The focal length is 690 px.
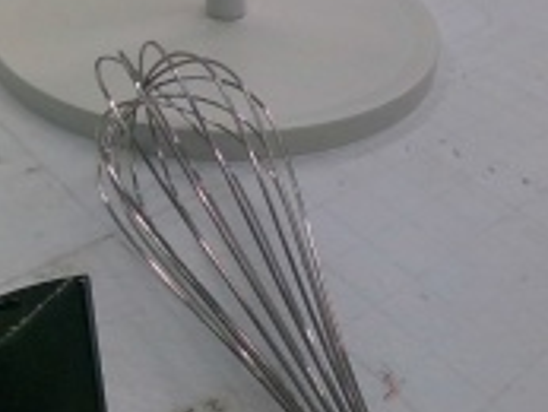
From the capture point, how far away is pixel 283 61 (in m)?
0.31

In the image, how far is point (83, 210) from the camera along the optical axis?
0.24m

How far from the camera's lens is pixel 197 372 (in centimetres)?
19.3

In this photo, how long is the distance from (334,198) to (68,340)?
6.87 inches

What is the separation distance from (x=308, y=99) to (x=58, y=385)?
21.7 centimetres

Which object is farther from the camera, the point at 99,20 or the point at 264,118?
the point at 99,20

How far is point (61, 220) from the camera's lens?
24.0 cm

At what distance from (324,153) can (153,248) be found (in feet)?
0.27

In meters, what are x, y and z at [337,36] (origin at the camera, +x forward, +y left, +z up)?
(0.335, -0.031, 0.080)

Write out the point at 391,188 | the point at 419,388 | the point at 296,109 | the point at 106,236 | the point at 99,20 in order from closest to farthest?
the point at 419,388
the point at 106,236
the point at 391,188
the point at 296,109
the point at 99,20

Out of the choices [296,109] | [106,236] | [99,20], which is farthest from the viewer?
[99,20]

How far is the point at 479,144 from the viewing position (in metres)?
0.29

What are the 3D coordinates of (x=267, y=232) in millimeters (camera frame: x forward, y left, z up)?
(239, 2, -9)

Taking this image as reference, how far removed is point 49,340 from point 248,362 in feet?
0.38

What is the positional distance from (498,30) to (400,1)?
5.8cm

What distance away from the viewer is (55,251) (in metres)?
0.23

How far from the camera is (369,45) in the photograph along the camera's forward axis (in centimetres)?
33.0

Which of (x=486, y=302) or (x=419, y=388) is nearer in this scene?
(x=419, y=388)

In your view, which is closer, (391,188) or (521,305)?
(521,305)

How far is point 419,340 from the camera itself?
0.669 feet

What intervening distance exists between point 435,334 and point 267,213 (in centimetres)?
7.5

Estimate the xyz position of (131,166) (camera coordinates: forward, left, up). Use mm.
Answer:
(264, 51, 14)

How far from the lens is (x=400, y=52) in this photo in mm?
327
